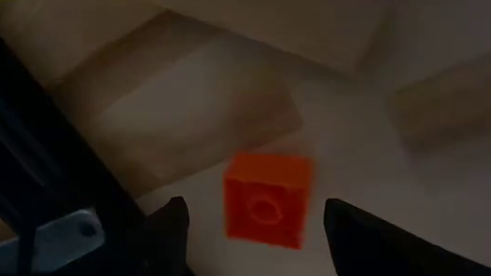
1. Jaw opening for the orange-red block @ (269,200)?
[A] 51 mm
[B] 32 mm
B
